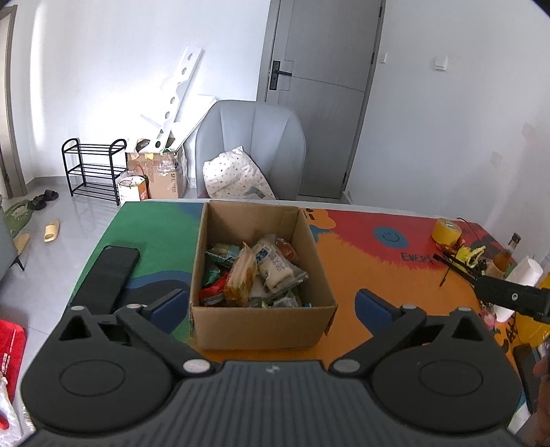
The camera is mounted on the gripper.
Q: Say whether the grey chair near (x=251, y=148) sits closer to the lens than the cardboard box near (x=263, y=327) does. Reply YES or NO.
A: NO
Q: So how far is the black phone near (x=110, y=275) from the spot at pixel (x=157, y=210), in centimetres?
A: about 21.9 cm
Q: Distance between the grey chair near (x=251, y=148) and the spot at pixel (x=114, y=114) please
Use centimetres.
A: about 143.0 cm
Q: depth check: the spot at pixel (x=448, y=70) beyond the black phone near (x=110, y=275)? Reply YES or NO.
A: YES
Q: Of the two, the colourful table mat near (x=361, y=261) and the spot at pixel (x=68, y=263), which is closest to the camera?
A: the colourful table mat near (x=361, y=261)
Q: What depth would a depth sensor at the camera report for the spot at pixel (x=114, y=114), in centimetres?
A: about 164.5 cm
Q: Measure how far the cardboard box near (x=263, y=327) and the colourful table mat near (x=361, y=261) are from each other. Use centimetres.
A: about 29.4 cm
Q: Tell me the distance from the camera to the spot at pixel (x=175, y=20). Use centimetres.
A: about 129.3 cm
